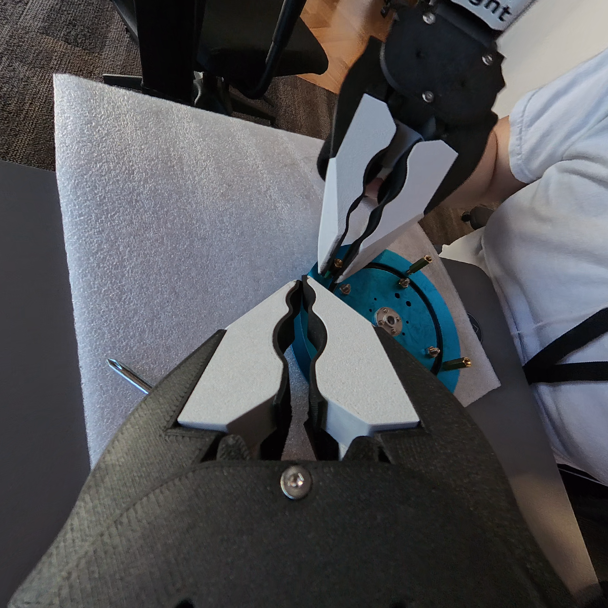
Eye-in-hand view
Give the depth of the white foam sheet located at column 184, row 210 relative to the camera. A rough figure will do. Spell it out.
Six inches
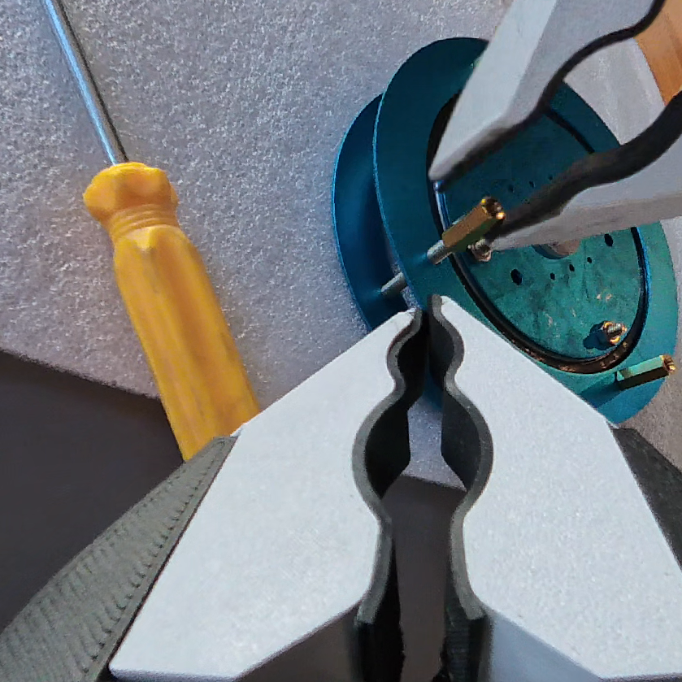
Give the depth of the yellow-handled screwdriver located at column 159, row 290 relative to the camera. A rough figure will do. Spell it out.
Five inches
